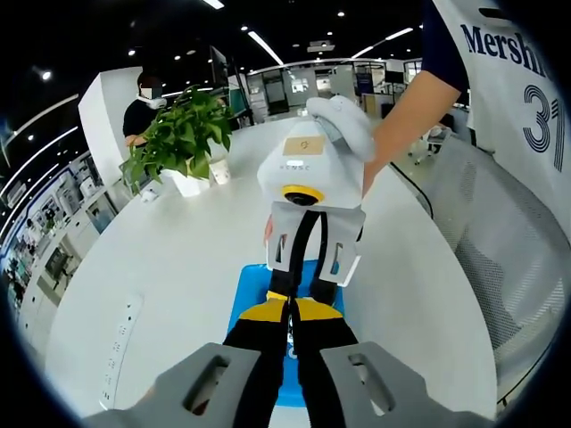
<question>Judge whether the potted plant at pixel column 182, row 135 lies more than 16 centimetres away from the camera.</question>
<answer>yes</answer>
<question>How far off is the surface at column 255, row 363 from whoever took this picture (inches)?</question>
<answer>roughly 1.9 inches</answer>
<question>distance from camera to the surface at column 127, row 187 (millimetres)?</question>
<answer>roughly 2002 millimetres</answer>
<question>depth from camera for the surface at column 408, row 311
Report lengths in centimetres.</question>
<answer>roughly 18.3 centimetres</answer>
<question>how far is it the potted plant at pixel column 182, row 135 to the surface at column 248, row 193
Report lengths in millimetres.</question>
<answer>roughly 243 millimetres</answer>
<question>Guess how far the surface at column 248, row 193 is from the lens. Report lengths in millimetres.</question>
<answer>roughly 510 millimetres</answer>
